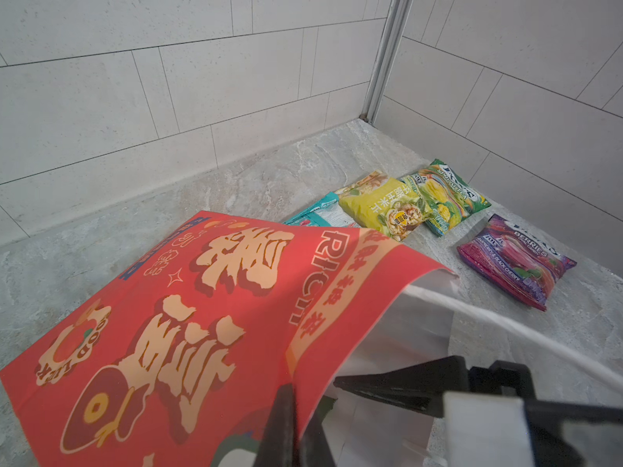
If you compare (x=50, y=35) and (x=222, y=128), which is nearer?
(x=50, y=35)

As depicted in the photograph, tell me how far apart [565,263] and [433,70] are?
0.473m

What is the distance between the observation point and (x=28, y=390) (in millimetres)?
185

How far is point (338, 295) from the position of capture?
0.114 m

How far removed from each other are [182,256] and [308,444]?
175mm

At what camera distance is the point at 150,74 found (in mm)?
380

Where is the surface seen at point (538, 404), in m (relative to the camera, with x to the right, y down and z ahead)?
(0.068, 0.049, 0.082)

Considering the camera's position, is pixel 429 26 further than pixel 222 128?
Yes

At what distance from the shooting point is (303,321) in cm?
12.0

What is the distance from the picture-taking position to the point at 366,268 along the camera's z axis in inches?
4.63

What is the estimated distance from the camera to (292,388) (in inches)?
3.38

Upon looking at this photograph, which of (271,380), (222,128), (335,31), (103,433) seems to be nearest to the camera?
(271,380)

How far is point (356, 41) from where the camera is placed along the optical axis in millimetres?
592

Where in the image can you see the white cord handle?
[540, 336]

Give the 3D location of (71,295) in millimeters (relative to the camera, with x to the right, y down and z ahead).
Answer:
(-308, 75, 308)

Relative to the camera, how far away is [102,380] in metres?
0.153

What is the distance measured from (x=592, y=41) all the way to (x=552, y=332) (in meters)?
0.446

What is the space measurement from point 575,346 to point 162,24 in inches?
28.39
